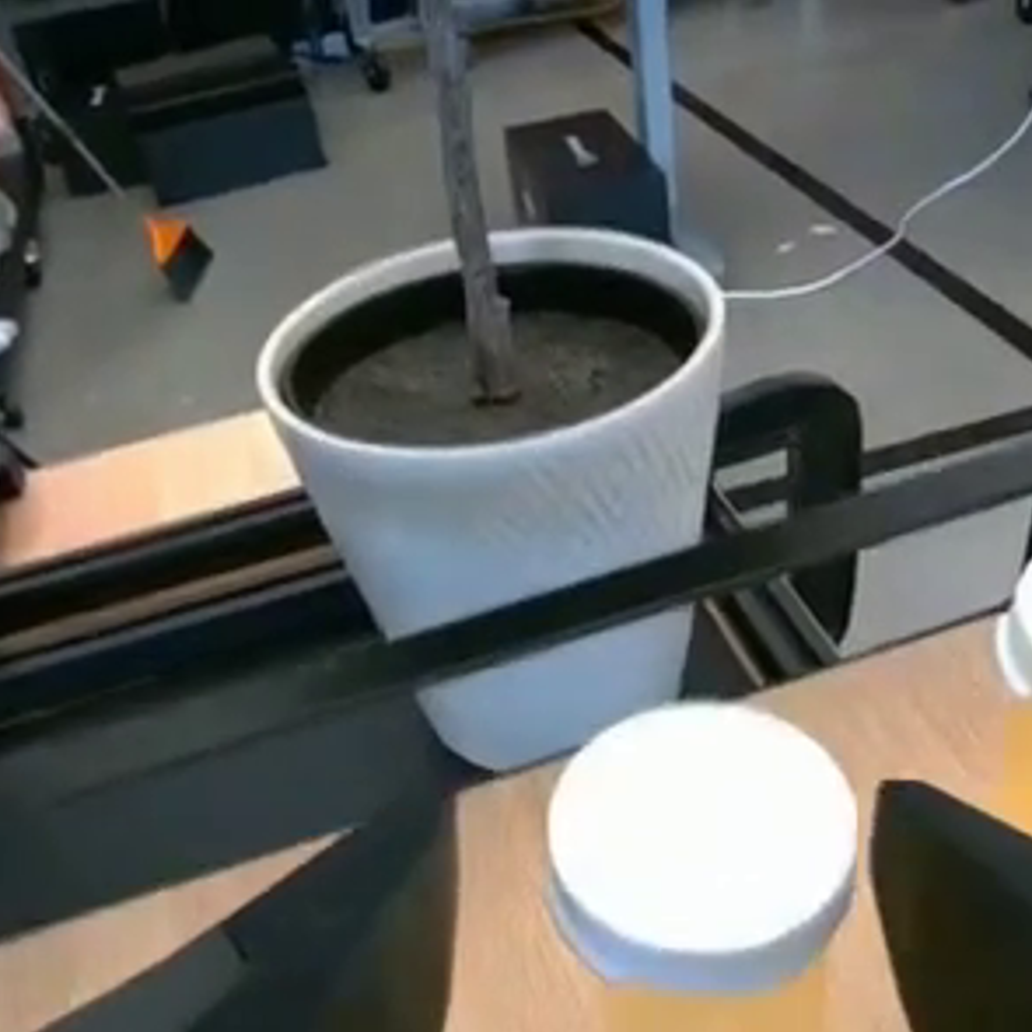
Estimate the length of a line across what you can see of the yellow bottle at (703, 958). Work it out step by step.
Physical span ≈ 2.1 cm
Opposite edges: (578, 958), (827, 958)
Span in the image = 827 - 578 = 249 px
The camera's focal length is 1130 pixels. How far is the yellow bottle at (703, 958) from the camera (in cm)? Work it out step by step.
Depth = focal length · physical span / span in the image = 1130 · 2.1 / 249 = 9.5 cm
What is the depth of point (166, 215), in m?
3.26
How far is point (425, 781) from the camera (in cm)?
38.3
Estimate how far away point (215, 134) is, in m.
3.25
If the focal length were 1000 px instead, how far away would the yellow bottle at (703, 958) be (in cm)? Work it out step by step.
Depth = focal length · physical span / span in the image = 1000 · 2.1 / 249 = 8.4 cm
